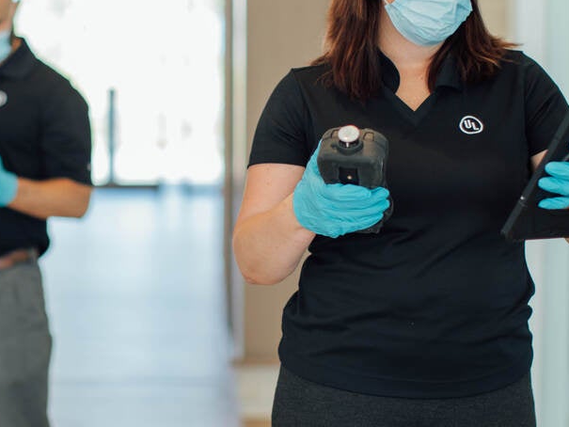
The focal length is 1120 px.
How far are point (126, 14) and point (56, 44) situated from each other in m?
1.04

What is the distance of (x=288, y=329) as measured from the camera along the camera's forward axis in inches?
61.9

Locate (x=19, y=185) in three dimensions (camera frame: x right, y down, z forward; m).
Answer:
(-0.58, -0.06, 2.42)

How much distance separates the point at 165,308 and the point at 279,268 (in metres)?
5.53

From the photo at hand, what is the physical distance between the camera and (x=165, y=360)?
18.2ft

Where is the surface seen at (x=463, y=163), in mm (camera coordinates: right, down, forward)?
(235, -66, 1483)

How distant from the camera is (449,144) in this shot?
1.50 meters

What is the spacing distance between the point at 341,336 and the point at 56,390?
12.0 feet

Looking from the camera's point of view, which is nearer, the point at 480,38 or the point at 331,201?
the point at 331,201

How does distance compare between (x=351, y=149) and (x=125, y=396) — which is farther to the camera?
(x=125, y=396)

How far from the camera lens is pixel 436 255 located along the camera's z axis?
1474 mm

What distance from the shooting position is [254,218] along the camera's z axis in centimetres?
149

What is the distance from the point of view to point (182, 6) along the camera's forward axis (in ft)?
49.0

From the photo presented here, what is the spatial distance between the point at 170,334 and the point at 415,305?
480 cm

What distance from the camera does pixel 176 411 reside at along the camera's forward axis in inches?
182

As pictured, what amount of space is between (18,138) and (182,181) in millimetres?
12413

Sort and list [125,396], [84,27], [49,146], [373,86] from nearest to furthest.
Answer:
1. [373,86]
2. [49,146]
3. [125,396]
4. [84,27]

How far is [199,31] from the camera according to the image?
14965 millimetres

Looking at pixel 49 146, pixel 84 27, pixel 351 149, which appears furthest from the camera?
pixel 84 27

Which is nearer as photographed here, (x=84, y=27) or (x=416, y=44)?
(x=416, y=44)

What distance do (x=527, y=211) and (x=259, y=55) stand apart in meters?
3.22

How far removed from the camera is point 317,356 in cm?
150

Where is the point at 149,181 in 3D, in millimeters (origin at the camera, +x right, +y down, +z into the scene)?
(-1815, -422, 14907)
